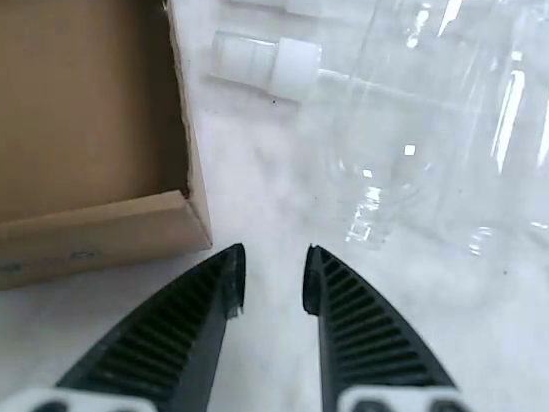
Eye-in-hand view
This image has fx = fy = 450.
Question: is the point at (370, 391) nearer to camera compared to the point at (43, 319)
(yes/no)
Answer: yes

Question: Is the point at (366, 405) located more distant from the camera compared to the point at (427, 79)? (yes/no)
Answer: no

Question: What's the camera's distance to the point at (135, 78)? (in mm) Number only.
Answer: 192

